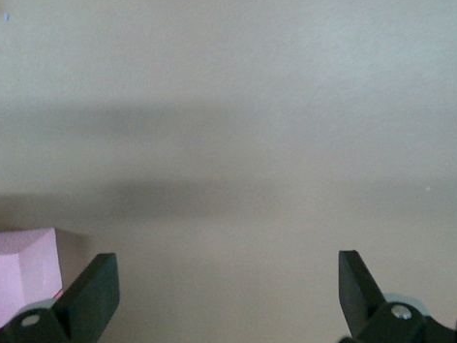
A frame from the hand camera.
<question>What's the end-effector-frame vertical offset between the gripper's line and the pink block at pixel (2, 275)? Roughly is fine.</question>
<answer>down: 3 inches</answer>
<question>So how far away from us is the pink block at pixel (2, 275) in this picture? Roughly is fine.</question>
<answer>~12 inches</answer>
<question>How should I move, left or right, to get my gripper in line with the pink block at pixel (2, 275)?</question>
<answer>left</answer>
